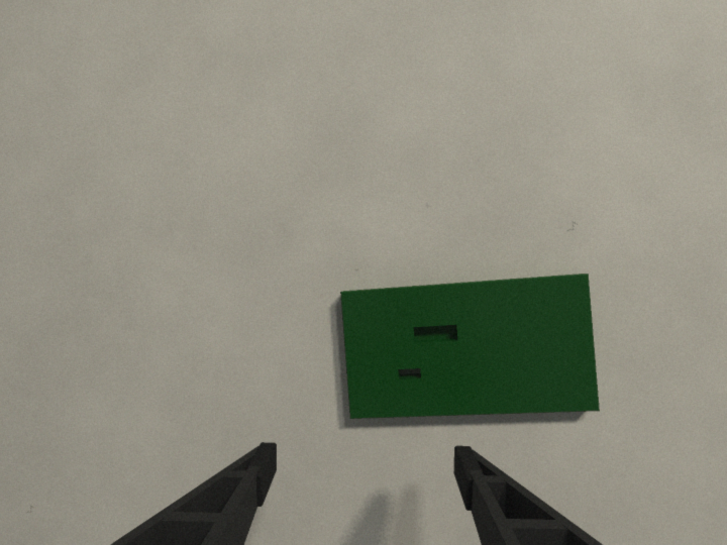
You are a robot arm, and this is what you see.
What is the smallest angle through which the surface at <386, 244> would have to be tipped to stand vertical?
90°
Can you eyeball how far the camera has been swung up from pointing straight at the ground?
7°
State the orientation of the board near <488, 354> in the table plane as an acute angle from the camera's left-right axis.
4°
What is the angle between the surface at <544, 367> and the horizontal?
0°
